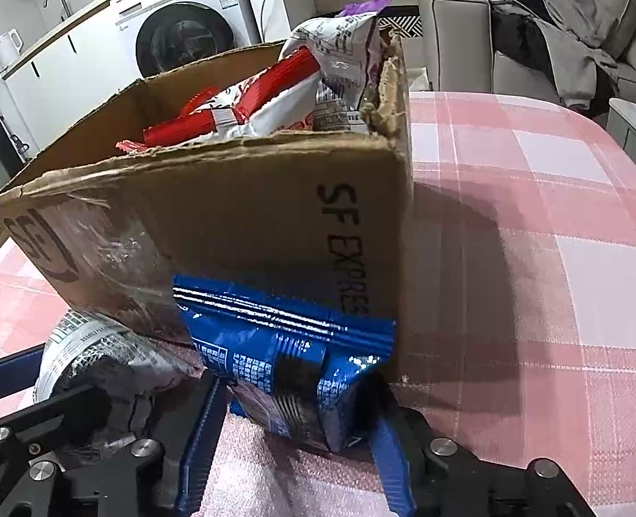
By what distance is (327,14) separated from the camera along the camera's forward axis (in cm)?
194.3

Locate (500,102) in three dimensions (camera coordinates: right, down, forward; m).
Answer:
(0.242, -0.210, 0.398)

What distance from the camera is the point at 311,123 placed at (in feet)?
0.56

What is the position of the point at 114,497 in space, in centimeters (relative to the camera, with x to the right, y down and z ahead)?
(-4.1, 4.8, 5.2)

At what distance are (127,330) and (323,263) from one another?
0.355 ft

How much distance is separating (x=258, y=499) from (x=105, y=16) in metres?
2.44

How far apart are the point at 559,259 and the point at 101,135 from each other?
0.35 meters

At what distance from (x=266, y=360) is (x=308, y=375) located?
12mm

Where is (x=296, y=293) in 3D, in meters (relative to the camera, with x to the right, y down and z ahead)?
(-0.007, 0.012, 0.121)

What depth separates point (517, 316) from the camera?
17.5 cm

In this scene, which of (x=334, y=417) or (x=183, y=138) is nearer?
(x=334, y=417)

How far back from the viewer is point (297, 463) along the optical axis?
139 mm

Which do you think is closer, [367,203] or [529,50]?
[367,203]

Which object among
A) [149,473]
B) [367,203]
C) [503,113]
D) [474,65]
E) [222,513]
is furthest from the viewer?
[474,65]

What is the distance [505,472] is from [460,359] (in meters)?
0.10

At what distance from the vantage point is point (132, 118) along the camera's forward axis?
0.897 ft

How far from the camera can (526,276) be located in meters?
0.19

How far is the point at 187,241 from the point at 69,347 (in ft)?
0.27

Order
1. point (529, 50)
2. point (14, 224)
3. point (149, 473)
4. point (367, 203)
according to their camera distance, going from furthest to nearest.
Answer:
point (529, 50)
point (14, 224)
point (367, 203)
point (149, 473)

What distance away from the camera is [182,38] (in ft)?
5.33

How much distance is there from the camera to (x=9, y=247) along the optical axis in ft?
1.18

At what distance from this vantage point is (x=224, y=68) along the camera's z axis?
251 mm

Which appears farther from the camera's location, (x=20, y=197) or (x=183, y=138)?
(x=183, y=138)
